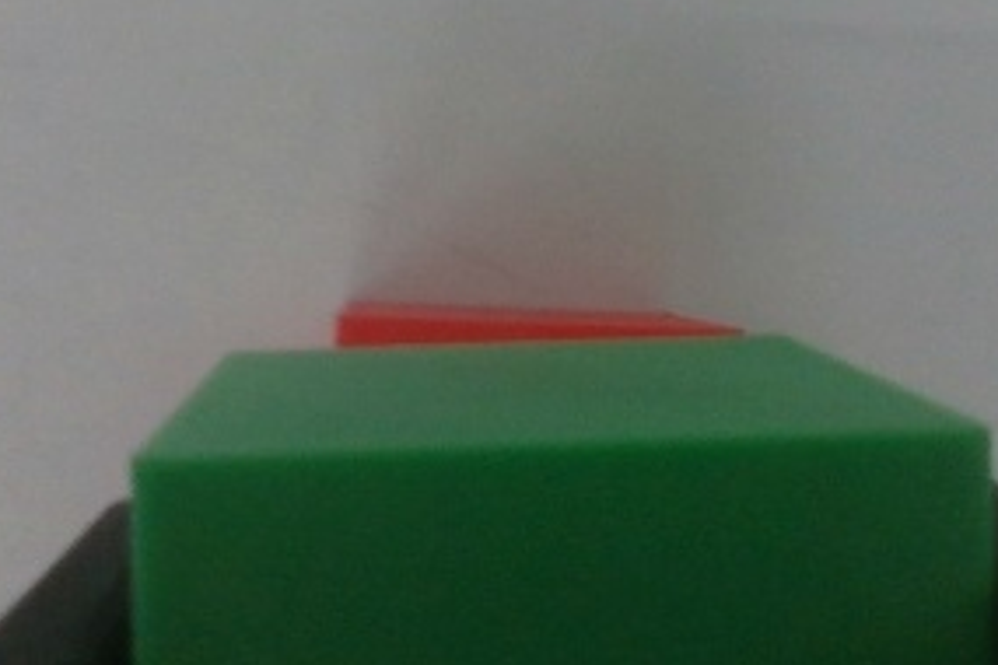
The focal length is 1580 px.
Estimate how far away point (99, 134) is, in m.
0.219
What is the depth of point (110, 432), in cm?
21.8
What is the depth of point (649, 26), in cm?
22.9
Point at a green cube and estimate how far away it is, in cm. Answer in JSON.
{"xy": [562, 586], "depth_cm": 9.8}
